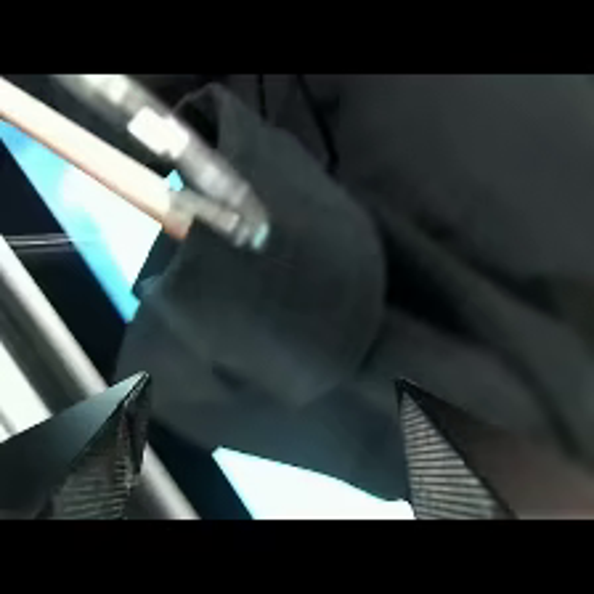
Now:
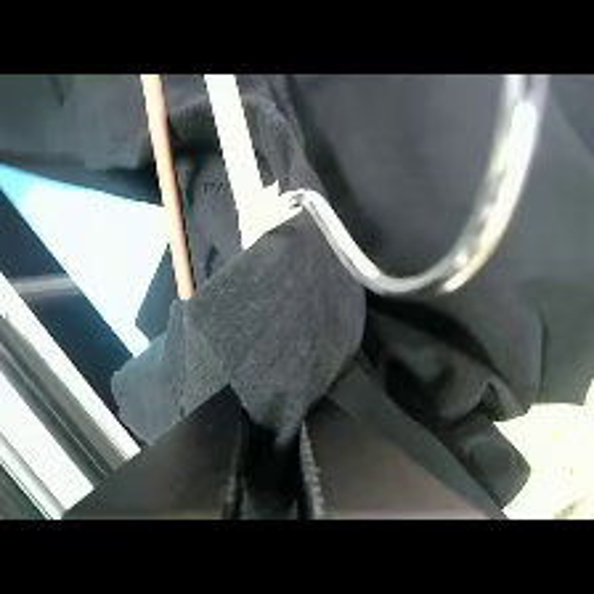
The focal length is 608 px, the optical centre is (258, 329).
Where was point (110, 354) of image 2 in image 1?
[103, 319]
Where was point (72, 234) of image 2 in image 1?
[73, 192]
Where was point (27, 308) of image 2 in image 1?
[21, 265]
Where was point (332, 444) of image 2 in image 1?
on the gripper
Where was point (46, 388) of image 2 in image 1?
[35, 349]
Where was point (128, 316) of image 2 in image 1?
[125, 282]
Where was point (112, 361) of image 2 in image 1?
[105, 327]
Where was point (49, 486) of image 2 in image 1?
hidden
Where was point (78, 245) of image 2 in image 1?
[77, 203]
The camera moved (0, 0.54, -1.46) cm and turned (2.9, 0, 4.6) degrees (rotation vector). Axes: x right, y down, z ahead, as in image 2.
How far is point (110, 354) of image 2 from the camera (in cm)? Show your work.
Same point in image 1: (103, 319)
Lens distortion: small
Without the rotation = (103, 319) rotated by (-2.9, 0, -4.6) degrees = (104, 362)
Parallax in y = 362 - 354 = 8 px, too small to triangulate
Depth by eye ≈ 42.2 cm
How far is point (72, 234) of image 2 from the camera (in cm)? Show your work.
Same point in image 1: (73, 192)
Lens distortion: small
Without the rotation = (73, 192) rotated by (-2.9, 0, -4.6) degrees = (66, 239)
Parallax in x = 66 - 72 = -6 px, too small to triangulate
Depth by eye ≈ 41.2 cm
